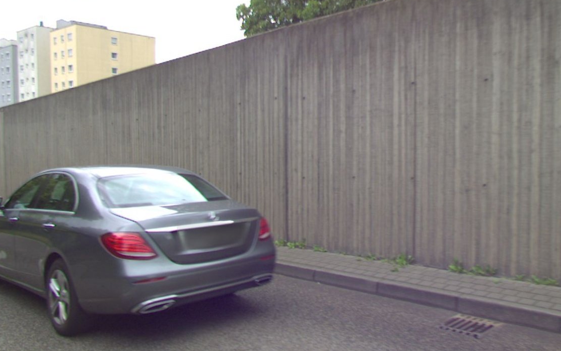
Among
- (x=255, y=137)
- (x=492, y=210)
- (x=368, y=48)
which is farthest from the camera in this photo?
(x=255, y=137)

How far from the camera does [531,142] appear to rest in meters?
4.92

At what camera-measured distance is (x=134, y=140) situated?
11.5 meters

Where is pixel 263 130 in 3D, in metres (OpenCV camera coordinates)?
(-0.24, -0.70, 8.09)

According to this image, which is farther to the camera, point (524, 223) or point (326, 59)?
point (326, 59)

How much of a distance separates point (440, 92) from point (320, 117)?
1.96m

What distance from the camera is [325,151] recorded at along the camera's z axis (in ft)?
23.3

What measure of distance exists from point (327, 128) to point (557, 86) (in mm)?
3140

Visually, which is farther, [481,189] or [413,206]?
[413,206]

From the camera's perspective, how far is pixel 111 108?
12.3m

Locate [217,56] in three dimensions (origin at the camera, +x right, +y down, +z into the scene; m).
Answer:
(-1.07, -2.03, 8.96)

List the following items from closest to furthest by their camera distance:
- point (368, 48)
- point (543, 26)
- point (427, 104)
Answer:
point (543, 26) → point (427, 104) → point (368, 48)

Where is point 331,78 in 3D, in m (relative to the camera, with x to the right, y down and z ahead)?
(0.72, -1.31, 6.92)

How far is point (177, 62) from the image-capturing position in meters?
9.96

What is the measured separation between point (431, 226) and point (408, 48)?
2114 mm

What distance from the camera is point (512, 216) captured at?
5.12 m

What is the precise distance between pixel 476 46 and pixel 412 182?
1733 millimetres

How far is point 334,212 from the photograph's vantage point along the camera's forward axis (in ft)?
22.3

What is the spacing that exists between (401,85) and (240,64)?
326 cm

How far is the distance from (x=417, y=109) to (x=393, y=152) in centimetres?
63

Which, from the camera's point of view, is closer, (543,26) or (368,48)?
(543,26)

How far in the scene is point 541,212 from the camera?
4861mm

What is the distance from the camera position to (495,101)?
17.1ft
